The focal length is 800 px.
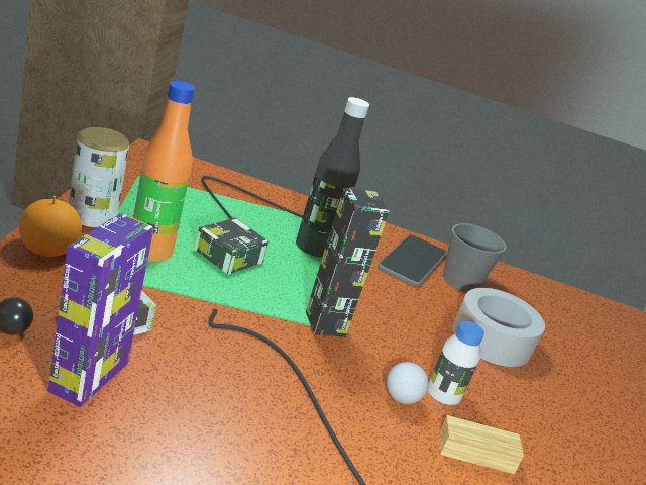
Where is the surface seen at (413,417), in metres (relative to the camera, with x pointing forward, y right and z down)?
(0.900, 0.102, 0.198)

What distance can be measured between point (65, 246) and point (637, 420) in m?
0.75

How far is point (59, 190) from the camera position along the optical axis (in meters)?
2.56

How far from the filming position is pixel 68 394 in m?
0.77

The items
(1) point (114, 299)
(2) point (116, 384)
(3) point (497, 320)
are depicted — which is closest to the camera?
(1) point (114, 299)

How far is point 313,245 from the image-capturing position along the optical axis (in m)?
1.15

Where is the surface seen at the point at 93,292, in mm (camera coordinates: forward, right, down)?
(713, -206, 45)

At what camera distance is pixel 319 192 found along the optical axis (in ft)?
3.67

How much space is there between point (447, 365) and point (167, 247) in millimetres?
389

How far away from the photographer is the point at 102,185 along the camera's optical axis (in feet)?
3.37

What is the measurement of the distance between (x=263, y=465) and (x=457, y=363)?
0.26 m

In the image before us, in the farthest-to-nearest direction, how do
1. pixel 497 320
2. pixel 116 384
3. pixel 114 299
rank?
1. pixel 497 320
2. pixel 116 384
3. pixel 114 299

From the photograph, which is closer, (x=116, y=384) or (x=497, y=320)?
(x=116, y=384)

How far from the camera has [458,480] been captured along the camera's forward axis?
83.1cm

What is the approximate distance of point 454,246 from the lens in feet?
3.84

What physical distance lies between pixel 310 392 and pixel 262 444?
0.10 m

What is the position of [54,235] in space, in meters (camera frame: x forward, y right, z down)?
(0.945, -0.321, -0.008)

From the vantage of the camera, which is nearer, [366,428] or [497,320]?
[366,428]

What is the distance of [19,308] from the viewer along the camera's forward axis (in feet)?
2.70

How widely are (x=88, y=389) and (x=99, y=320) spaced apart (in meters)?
0.08

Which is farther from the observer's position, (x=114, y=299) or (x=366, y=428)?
(x=366, y=428)

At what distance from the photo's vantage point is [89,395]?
784mm

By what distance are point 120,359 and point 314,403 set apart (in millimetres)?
213
